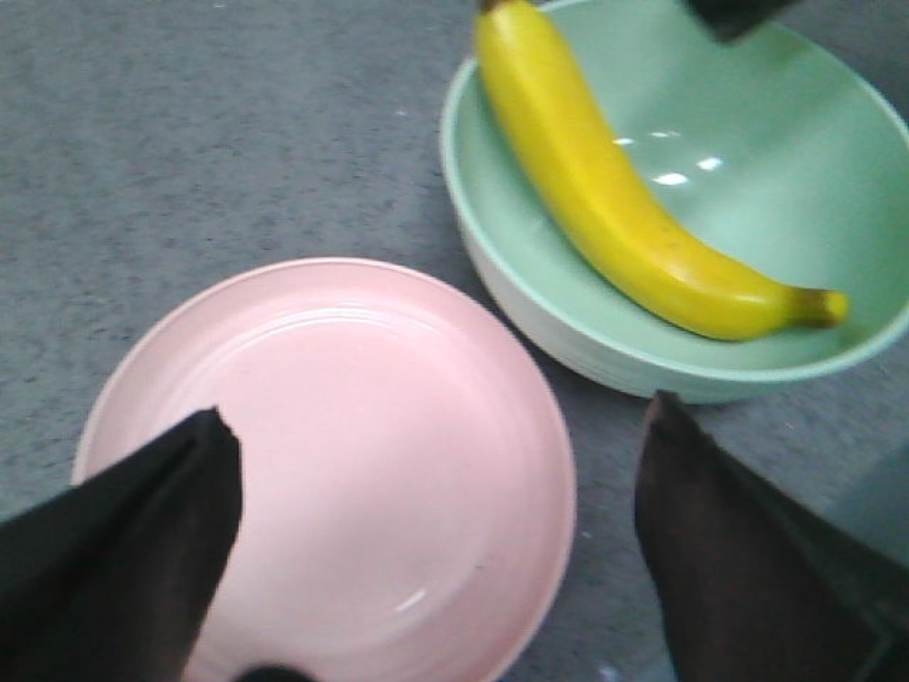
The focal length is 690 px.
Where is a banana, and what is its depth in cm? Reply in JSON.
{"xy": [557, 131], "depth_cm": 29.2}
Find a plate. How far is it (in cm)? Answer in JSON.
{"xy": [402, 547], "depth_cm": 28.6}
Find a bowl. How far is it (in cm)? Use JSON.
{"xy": [764, 145], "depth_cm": 34.3}
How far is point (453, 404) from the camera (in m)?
0.318
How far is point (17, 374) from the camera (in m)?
0.320
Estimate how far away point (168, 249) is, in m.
0.357
